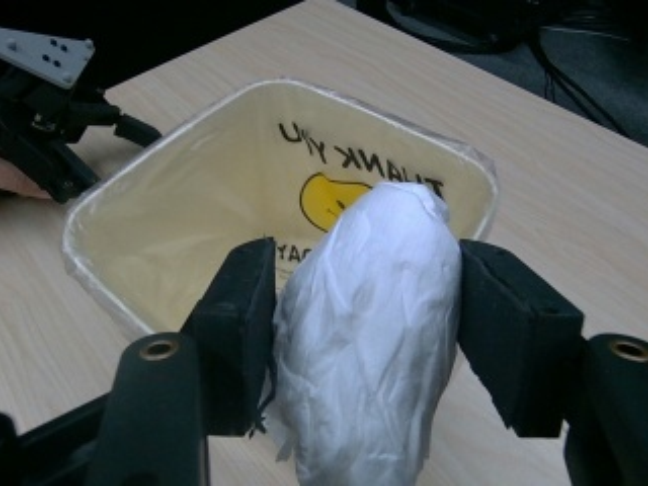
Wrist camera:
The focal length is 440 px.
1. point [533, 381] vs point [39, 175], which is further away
Point [39, 175].
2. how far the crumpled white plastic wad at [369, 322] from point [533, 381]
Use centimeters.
2.9 centimetres.
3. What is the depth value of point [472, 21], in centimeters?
170.7 centimetres.
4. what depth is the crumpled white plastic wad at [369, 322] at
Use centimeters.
8.2 centimetres.
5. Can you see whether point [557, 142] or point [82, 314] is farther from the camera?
Point [557, 142].
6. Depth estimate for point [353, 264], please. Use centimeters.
8.6 centimetres.
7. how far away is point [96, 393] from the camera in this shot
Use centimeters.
29.6 centimetres.
